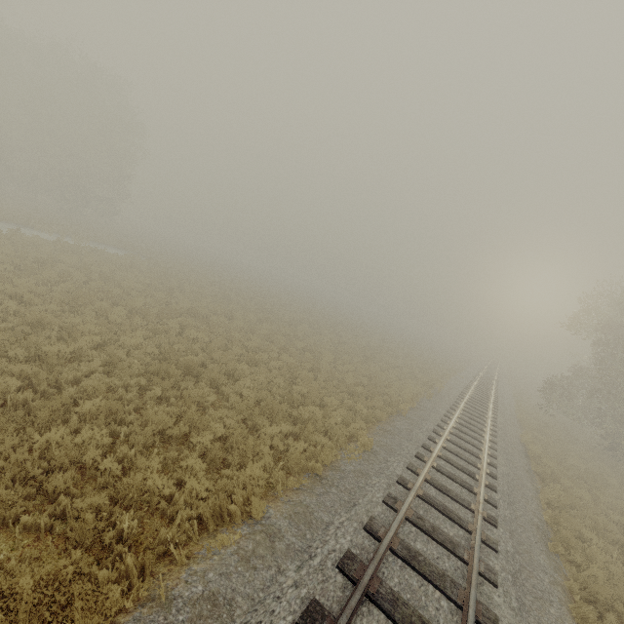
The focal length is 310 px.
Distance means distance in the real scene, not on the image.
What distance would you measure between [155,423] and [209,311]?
12.3 metres

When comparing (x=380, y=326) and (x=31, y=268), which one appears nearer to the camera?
(x=31, y=268)

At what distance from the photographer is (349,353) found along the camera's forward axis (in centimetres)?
2245

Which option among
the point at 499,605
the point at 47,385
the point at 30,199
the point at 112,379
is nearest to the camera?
the point at 499,605

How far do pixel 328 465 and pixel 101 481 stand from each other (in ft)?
16.9

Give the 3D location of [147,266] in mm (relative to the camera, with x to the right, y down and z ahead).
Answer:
(-13715, -3785, 26047)

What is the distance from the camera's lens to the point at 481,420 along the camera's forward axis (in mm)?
17531

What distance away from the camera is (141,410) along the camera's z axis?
25.0 feet

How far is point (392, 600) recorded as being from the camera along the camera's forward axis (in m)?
4.92

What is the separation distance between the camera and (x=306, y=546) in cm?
552

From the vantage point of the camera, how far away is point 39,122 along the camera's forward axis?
32.1m

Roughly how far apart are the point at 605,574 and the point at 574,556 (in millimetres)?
680

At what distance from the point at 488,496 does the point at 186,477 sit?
8694 mm

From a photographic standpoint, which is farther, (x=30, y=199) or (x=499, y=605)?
(x=30, y=199)

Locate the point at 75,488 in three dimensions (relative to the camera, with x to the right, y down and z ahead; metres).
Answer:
(-4.19, 3.14, 5.54)

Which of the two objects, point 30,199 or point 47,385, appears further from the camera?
point 30,199

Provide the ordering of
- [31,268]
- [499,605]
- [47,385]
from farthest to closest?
[31,268]
[47,385]
[499,605]

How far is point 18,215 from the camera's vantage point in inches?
992

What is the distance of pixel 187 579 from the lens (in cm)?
438

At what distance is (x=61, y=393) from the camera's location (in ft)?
25.5

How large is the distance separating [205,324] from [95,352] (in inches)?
301

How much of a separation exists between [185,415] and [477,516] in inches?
313
